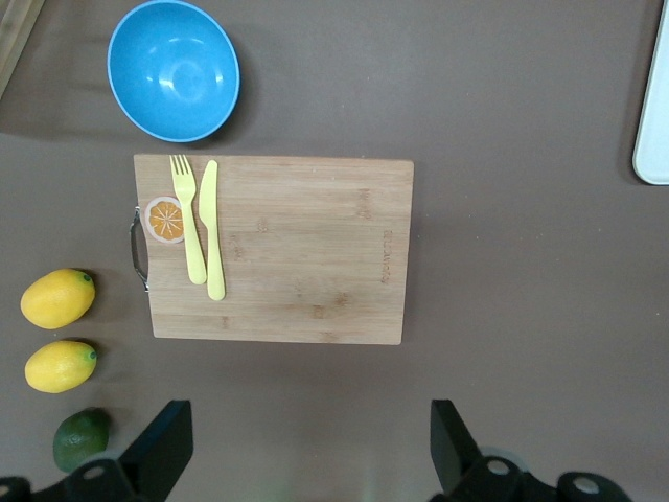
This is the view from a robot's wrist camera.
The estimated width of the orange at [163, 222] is 0.04 meters.
